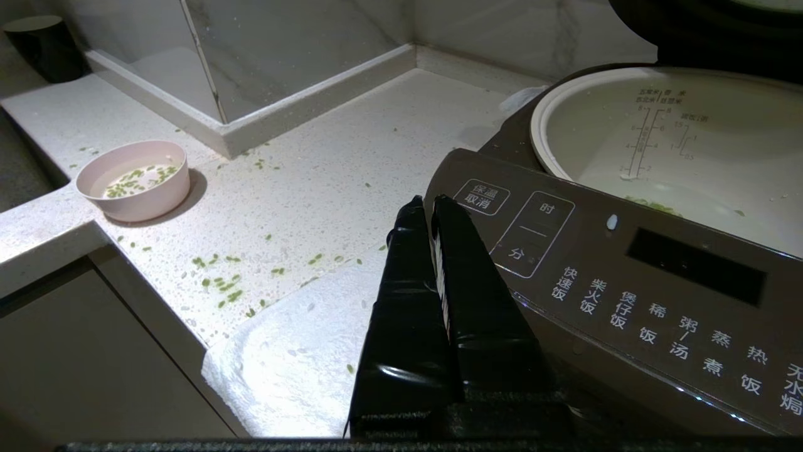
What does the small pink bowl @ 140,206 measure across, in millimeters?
123

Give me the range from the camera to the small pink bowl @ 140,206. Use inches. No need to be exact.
18

